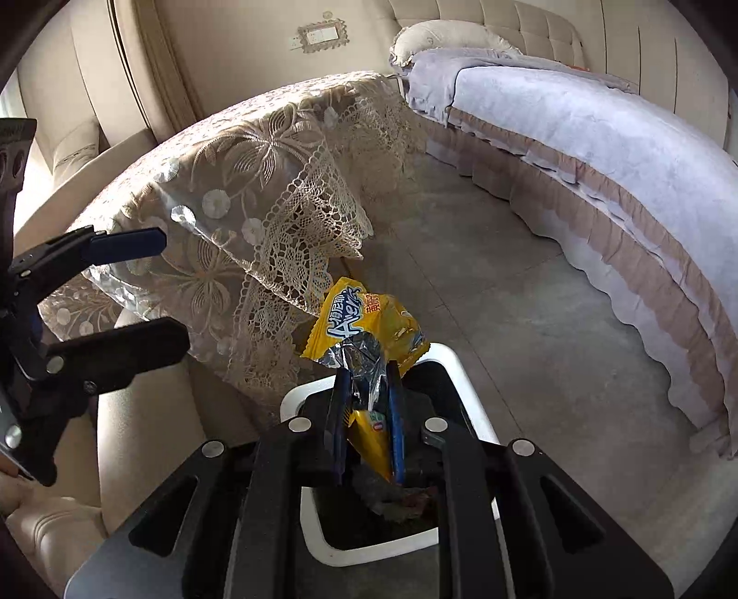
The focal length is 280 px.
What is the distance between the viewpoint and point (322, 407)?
9.1 centimetres

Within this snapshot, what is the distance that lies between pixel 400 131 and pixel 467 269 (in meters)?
0.533

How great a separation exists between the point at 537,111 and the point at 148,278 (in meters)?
0.889

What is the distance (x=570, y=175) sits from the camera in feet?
1.766

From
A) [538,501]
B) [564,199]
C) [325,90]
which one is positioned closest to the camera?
[538,501]

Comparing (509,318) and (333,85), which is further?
(509,318)

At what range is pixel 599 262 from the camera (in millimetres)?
561

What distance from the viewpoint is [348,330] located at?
4.02 inches

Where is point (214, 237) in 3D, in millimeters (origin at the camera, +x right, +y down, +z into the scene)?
(-122, -53, 199)

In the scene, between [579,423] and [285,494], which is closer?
[285,494]

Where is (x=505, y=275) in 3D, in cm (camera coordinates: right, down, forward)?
(38.2, -7.6, 72.1)

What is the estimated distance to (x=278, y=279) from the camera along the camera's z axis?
24.9 cm

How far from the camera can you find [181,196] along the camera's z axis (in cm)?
17.2

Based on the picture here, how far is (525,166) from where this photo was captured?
27.48 inches

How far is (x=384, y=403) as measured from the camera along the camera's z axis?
99 millimetres

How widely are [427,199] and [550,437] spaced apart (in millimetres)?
908

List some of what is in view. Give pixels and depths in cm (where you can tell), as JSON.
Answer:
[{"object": "wrapper", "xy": [365, 314], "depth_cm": 10.6}, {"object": "bin", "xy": [466, 383], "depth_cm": 27.7}, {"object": "beige seat", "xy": [139, 438]}]

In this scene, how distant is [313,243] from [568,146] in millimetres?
689
